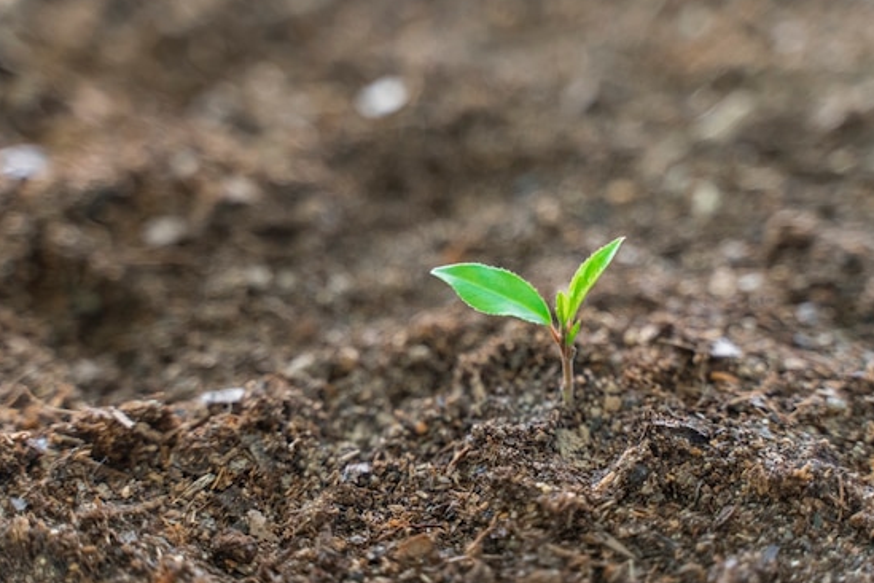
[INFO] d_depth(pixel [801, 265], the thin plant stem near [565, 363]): 0.06 m
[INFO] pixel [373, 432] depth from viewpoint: 0.29 m
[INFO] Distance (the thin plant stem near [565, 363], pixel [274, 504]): 0.07 m
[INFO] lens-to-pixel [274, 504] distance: 0.27 m
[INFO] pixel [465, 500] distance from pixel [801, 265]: 0.12 m
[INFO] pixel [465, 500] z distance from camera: 0.26 m
